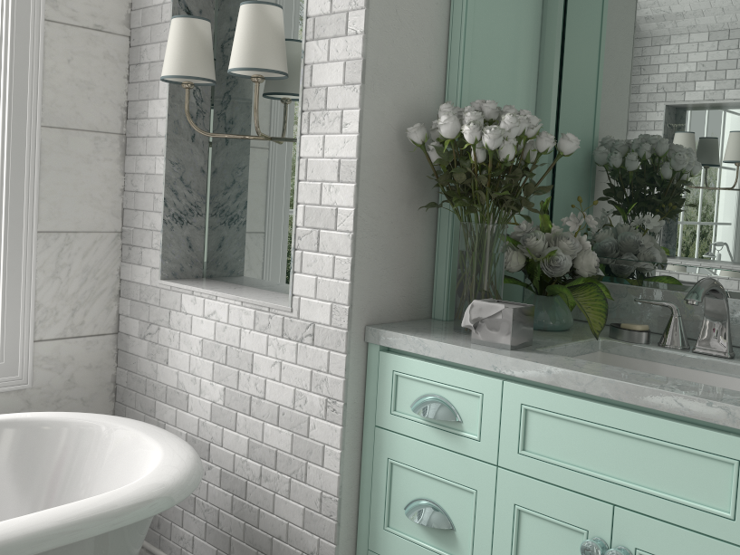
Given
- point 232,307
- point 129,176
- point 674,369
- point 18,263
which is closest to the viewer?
point 674,369

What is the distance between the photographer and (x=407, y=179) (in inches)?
91.2

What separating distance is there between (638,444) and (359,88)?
112cm

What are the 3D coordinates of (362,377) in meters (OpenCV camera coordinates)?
(-0.02, 0.28, 2.27)

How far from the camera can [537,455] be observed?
6.24 ft

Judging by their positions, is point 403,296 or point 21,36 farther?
point 21,36

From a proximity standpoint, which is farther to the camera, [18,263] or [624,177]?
[18,263]

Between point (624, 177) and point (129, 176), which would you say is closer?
point (624, 177)

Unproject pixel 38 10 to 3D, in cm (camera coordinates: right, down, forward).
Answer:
(-113, -91, 266)

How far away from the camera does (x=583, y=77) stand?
256 cm

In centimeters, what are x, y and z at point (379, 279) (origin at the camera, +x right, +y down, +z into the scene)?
(3, 0, 227)

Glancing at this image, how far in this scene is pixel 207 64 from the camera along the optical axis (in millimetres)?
2567

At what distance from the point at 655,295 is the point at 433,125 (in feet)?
2.76

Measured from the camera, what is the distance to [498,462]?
1976mm

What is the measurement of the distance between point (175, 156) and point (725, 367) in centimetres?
187

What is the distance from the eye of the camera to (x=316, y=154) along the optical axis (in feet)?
7.41

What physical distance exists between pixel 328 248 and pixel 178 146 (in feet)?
2.91

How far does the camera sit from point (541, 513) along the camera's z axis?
6.26 ft

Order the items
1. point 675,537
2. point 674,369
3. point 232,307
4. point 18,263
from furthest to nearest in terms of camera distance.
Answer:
point 18,263, point 232,307, point 674,369, point 675,537

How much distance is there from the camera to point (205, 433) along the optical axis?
2.67 m

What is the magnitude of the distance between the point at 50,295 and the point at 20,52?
84 centimetres

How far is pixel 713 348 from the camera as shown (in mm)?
2119

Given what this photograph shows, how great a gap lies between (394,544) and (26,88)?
1891mm
